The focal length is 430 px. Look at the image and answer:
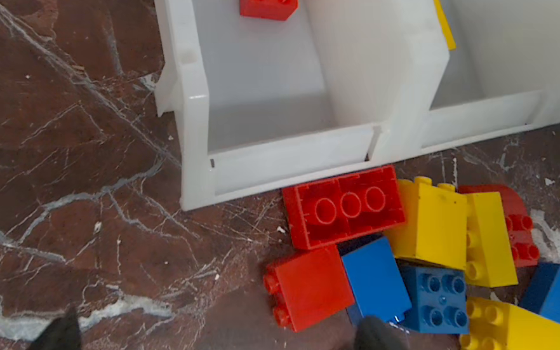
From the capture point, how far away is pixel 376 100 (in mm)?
238

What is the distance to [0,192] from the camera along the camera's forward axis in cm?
20.1

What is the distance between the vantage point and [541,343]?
27.9 cm

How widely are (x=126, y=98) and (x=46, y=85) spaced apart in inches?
1.70

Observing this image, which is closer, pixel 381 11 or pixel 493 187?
pixel 381 11

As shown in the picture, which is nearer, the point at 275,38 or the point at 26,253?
the point at 26,253

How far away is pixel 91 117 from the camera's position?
0.221 m

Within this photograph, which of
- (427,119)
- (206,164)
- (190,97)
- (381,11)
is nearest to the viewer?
(190,97)

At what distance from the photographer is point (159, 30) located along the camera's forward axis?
240 millimetres

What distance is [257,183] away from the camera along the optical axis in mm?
220

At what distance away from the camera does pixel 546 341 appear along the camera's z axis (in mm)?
281

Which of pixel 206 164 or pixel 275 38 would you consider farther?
pixel 275 38

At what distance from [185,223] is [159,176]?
0.028 metres

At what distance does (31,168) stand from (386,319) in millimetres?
205

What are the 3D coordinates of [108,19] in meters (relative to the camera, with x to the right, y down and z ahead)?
(-0.100, -0.084, 0.228)

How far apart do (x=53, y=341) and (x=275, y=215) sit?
17.9cm

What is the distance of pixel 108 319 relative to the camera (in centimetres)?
21.8

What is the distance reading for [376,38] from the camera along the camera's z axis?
22.6 centimetres

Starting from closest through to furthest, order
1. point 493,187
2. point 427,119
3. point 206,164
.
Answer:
point 206,164, point 427,119, point 493,187

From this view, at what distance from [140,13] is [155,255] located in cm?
12.9

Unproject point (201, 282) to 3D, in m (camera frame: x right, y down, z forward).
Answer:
(-0.044, 0.052, 0.238)

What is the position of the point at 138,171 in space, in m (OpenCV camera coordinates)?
(-0.078, -0.002, 0.229)

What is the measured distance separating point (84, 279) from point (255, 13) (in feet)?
0.558
